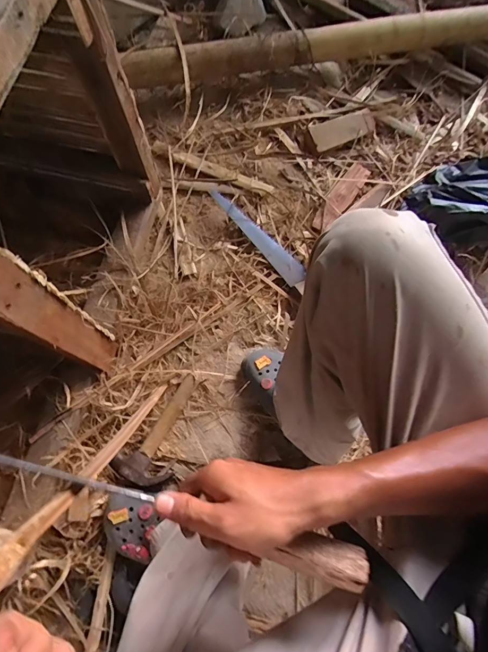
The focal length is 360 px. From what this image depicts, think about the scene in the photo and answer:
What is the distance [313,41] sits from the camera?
102.3 centimetres

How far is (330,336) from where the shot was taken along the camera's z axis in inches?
14.53

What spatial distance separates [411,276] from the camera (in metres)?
0.316

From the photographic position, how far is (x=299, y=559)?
11.30 inches

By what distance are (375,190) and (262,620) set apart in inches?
36.55

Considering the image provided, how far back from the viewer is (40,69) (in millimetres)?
581

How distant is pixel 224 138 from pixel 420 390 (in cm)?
76.4

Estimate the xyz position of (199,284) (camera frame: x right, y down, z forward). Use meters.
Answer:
(-0.096, -0.088, 0.770)

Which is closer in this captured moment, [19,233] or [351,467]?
[351,467]

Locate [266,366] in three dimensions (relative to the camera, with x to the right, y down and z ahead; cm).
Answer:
(4.5, 8.0, 69.8)

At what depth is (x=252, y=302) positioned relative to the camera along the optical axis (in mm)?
769

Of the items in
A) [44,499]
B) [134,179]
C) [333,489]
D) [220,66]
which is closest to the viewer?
[333,489]

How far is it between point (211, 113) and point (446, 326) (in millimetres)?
828

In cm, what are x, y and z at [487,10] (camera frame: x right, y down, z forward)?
(57.5, -74.3, 86.0)

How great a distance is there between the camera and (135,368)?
69.1 centimetres

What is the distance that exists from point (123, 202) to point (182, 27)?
550mm

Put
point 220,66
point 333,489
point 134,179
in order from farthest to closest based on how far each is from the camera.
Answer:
point 220,66, point 134,179, point 333,489

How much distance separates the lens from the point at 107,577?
0.591 m

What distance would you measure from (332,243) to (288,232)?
0.488m

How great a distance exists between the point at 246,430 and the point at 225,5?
1061 mm

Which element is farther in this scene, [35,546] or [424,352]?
[35,546]

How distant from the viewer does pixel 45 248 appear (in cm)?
80.3

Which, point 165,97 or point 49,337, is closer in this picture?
point 49,337
